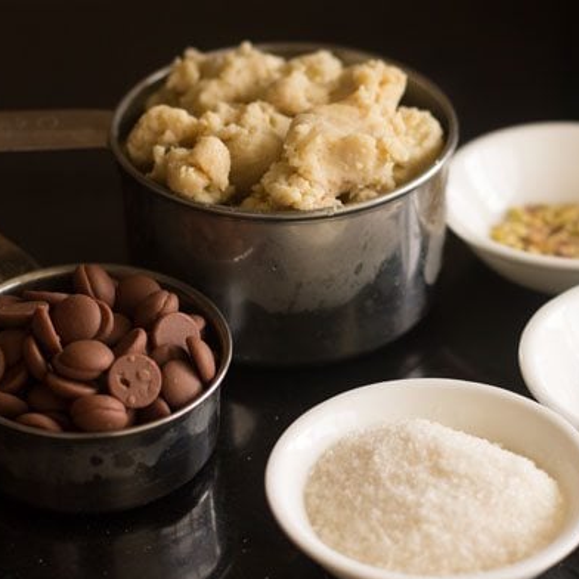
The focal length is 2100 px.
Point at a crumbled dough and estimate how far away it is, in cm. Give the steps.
Location: (281, 132)
Endpoints: (133, 129), (440, 135)
Span in the image = √((440 - 133)² + (135 - 129)²) = 307 px
Real span ≈ 8.6 cm
Depth = focal length × real span / span in the image = 2100 × 8.6 / 307 = 58.8 cm
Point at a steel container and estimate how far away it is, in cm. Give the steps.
Location: (299, 251)
Endpoints: (127, 228), (440, 263)
Span in the image = √((440 - 127)² + (263 - 228)²) = 315 px
Real span ≈ 8.7 cm
Depth = focal length × real span / span in the image = 2100 × 8.7 / 315 = 58.0 cm
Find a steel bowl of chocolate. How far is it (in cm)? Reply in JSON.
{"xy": [87, 386], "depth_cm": 53.2}
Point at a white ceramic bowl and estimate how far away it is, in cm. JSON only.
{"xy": [576, 179], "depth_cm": 67.9}
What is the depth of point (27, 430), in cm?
52.5
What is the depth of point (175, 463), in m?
0.544
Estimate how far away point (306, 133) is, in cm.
56.6
